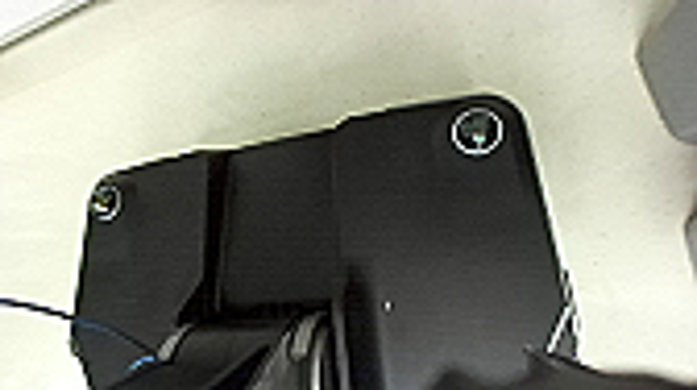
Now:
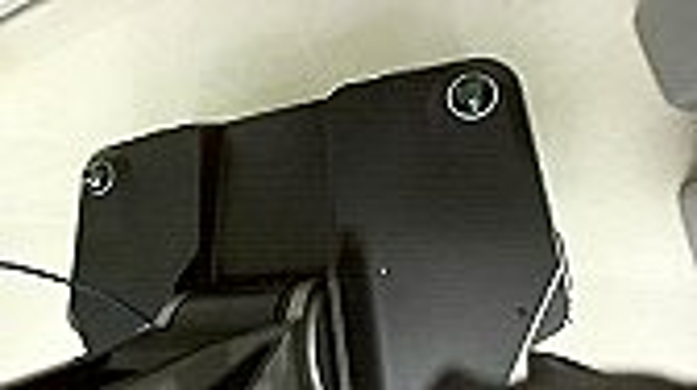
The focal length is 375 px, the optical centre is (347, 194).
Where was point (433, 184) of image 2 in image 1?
[438, 219]
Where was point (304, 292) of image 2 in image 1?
[309, 328]
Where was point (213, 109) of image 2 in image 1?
[221, 135]
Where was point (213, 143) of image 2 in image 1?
[220, 170]
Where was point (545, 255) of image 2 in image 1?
[552, 293]
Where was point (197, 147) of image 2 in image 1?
[204, 174]
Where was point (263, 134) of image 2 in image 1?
[269, 163]
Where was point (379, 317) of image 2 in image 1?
[383, 353]
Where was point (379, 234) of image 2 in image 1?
[384, 268]
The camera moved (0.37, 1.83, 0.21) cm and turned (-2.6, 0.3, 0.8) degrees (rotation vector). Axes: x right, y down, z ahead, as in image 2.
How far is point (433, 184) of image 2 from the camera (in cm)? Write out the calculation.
Same point in image 1: (438, 219)
Lens distortion: small
With the camera's turn undone = (438, 219) rotated by (2.6, -0.3, -0.8) degrees = (436, 201)
Shift in y = 201 - 184 = 17 px
Pixels from centre = 201 - 194 = 7 px
Depth = (focal length · move down - pixels from centre · move ahead) / shift = (375 · 1.83 - 7 · 0.21) / 17 = (686.25 - 1.47) / 17 = 684.78 / 17 = 40.3 cm
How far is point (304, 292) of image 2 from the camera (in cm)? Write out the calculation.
Same point in image 1: (309, 328)
Lens distortion: small
With the camera's turn undone = (309, 328) rotated by (2.6, -0.3, -0.8) degrees = (309, 310)
Shift in y = 310 - 292 = 18 px
Pixels from centre = 310 - 194 = 116 px
Depth = (focal length · move down - pixels from centre · move ahead) / shift = (375 · 1.83 - 116 · 0.21) / 18 = (686.25 - 24.36) / 18 = 661.89 / 18 = 36.8 cm
